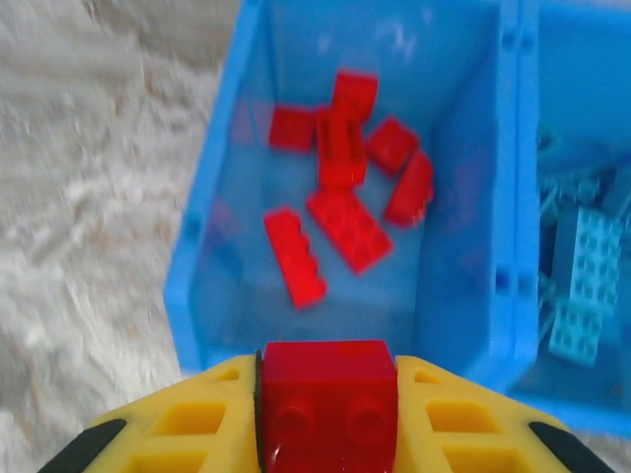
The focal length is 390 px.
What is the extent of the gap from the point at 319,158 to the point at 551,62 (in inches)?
6.44

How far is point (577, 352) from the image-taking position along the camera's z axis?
0.255 metres

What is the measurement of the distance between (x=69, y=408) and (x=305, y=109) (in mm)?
270

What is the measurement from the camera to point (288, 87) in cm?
30.5

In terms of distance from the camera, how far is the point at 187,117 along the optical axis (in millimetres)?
311

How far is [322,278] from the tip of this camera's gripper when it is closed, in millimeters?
187

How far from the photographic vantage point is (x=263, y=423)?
0.073 metres

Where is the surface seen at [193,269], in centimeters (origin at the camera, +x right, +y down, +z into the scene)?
(-5.5, 1.4, 16.8)

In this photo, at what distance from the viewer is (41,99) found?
0.309m

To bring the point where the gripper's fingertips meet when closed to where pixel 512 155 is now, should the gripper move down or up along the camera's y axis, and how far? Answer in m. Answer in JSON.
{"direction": "up", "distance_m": 0.076}

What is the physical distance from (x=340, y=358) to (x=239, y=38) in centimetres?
18.4

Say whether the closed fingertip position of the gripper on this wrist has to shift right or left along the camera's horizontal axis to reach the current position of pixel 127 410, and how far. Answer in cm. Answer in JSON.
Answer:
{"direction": "left", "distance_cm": 3.4}

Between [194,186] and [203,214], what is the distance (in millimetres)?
14

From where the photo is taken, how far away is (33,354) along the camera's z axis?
258 millimetres

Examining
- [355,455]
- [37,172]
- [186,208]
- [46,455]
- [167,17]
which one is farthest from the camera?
[167,17]

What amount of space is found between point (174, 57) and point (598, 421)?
0.394 m

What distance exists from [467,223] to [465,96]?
0.094 m

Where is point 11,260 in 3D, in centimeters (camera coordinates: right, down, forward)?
(-22.1, 1.7, 27.4)

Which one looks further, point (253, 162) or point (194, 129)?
point (194, 129)

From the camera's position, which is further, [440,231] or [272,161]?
[272,161]

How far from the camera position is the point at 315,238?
0.940 ft

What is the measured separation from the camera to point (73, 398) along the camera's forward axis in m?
0.252

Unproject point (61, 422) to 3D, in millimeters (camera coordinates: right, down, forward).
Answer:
(-168, 120, 248)

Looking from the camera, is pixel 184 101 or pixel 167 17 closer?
pixel 184 101

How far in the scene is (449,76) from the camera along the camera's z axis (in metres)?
0.275

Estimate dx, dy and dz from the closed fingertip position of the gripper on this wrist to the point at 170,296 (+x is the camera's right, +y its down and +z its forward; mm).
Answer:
(-66, -10, 72)

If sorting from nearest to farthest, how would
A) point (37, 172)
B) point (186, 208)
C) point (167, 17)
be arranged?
1. point (186, 208)
2. point (37, 172)
3. point (167, 17)
